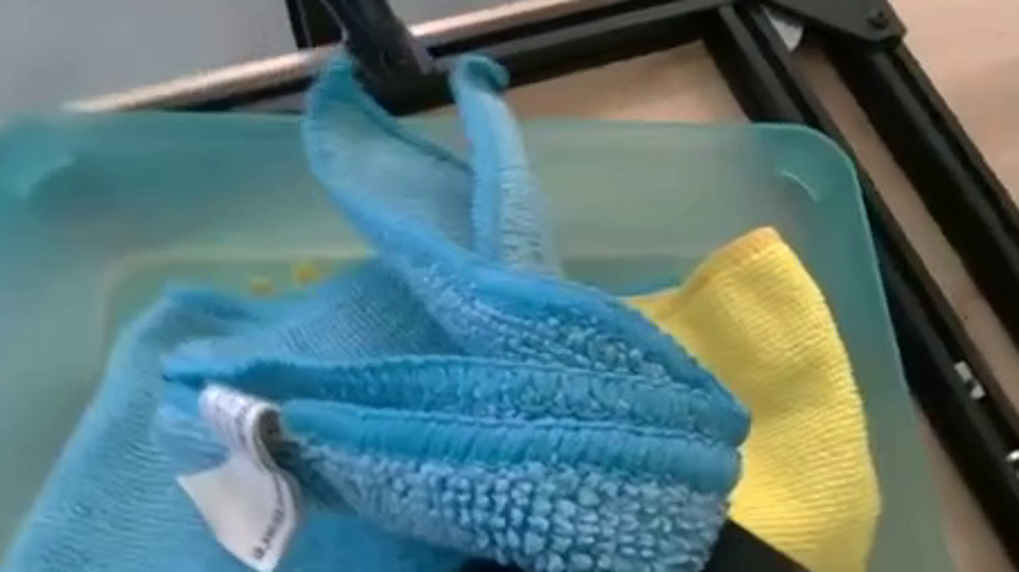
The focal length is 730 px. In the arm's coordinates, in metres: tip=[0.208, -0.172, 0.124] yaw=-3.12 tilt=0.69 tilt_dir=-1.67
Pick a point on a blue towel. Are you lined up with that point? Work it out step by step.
Blue towel: pixel (465, 426)
Going straight down, the gripper lands at: (615, 505)
Offset right in the image ≈ -0.023 m
Offset up in the image ≈ 0.004 m
Image right, in the arm's axes = (cos(yaw), sin(yaw)) = (cos(-3.12), sin(-3.12)) = (-1.000, -0.022)
Image up, in the arm's axes = (-sin(yaw), cos(yaw)) = (0.022, -1.000)
Move = offset right · image right + offset up · image up = -0.023 · (-1.000, -0.022) + 0.004 · (0.022, -1.000) = (0.023, -0.003) m
Target = tip + move = (0.208, -0.172) + (0.023, -0.003) = (0.231, -0.175) m
Length of the move = √(0.023² + (-0.003)²) = 0.023 m
Lined up (within 0.02 m)? 0.023 ≥ 0.02, so no
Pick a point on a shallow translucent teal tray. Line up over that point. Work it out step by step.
Shallow translucent teal tray: pixel (14, 224)
Going straight down, the gripper lands at: (615, 505)
Offset right in the image ≈ -0.180 m
Offset up in the image ≈ 0.112 m
Image right, in the arm's axes = (cos(yaw), sin(yaw)) = (cos(-3.12), sin(-3.12)) = (-1.000, -0.022)
Image up, in the arm's axes = (-sin(yaw), cos(yaw)) = (0.022, -1.000)
Move = offset right · image right + offset up · image up = -0.180 · (-1.000, -0.022) + 0.112 · (0.022, -1.000) = (0.182, -0.108) m
Target = tip + move = (0.208, -0.172) + (0.182, -0.108) = (0.390, -0.280) m
Length of the move = √(0.182² + (-0.108)²) = 0.212 m
Lined up before moving (within 0.02 m)? 0.212 ≥ 0.02, so no
